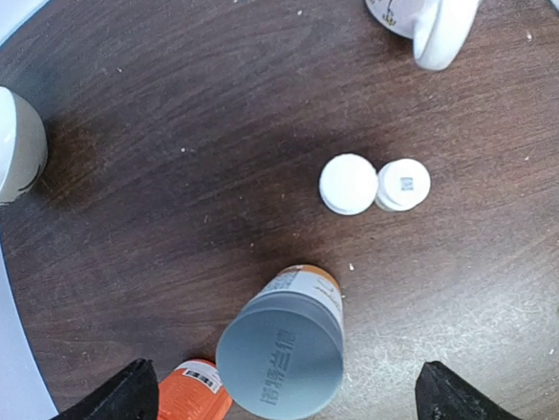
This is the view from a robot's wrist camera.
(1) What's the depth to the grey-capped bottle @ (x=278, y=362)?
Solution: Roughly 11.5 centimetres from the viewpoint.
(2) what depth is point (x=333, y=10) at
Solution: 22.2 centimetres from the camera.
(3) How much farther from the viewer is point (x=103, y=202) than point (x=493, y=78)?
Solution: Point (x=103, y=202) is farther by 5.5 centimetres.
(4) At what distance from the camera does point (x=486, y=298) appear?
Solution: Looks like 19.7 centimetres.
